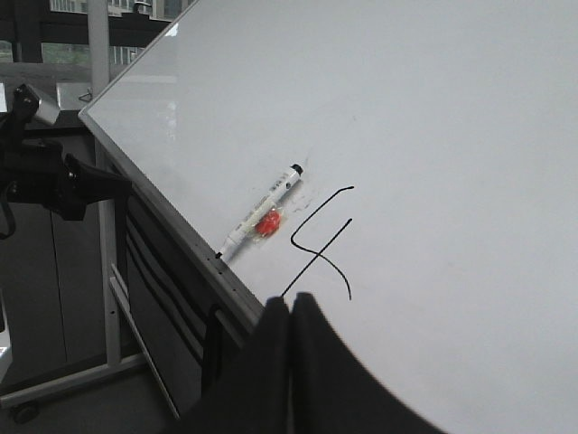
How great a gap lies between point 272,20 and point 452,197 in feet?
1.443

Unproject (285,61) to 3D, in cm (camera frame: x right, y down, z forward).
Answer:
(-0.9, -19.5, 59.5)

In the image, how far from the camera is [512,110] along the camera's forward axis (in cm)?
38.5

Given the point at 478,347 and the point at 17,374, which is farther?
the point at 17,374

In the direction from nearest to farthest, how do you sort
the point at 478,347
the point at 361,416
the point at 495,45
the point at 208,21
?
the point at 361,416
the point at 478,347
the point at 495,45
the point at 208,21

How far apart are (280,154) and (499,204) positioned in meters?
0.240

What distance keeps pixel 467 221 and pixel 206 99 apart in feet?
1.405

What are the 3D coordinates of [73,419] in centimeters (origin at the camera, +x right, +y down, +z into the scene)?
(-60.3, 58.2, 122.9)

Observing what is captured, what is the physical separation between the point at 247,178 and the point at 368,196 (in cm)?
15.6

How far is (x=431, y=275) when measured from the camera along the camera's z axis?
13.43 inches

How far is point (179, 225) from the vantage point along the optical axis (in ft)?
1.693

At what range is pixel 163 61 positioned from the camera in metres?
0.778

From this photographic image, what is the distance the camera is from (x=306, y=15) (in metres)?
0.632

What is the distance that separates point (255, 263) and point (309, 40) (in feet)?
1.081

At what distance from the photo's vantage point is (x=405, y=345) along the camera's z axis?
1.057ft

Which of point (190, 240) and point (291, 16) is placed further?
point (291, 16)

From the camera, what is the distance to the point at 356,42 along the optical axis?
21.38 inches

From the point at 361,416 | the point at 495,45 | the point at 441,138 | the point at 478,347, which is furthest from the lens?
the point at 495,45

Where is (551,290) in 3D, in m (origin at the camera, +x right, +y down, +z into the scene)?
(0.172, 0.055, 0.297)

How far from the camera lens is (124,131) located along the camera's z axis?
0.714 metres

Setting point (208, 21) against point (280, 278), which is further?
point (208, 21)

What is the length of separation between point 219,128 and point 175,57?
0.845 feet

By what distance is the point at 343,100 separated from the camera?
19.61 inches
